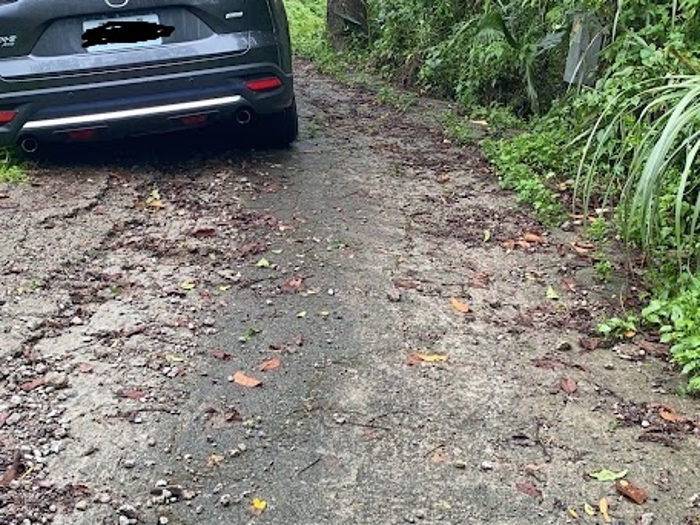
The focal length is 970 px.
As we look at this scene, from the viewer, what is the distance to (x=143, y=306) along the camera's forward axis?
12.5 ft

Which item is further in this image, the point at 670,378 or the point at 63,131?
the point at 63,131

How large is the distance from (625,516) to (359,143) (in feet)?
14.4

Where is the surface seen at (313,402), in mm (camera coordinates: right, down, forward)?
(-109, 434, 3024)

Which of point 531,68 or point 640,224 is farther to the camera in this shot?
point 531,68

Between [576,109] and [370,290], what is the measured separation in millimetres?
2254

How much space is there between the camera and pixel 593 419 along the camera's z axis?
2929 mm

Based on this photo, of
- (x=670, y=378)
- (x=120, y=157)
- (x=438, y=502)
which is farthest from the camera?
(x=120, y=157)

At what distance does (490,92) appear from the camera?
7644 millimetres

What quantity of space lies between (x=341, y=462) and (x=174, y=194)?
9.45 feet

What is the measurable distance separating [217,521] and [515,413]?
39.1 inches

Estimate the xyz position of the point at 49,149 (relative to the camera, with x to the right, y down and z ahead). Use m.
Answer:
(-1.84, -0.70, 6.04)

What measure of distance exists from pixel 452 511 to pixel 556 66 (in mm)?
5072

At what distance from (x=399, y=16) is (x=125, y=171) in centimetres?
502

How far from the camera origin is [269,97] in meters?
5.27

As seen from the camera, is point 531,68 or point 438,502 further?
point 531,68

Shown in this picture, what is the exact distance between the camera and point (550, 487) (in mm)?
2575

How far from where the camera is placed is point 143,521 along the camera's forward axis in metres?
2.46

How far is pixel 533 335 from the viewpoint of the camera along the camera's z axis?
353cm

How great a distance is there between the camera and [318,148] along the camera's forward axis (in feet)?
20.7

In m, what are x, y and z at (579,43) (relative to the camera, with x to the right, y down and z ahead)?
(1.48, -1.41, 6.12)

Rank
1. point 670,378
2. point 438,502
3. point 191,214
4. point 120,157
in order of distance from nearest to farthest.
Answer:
point 438,502
point 670,378
point 191,214
point 120,157

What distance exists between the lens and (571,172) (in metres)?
5.36
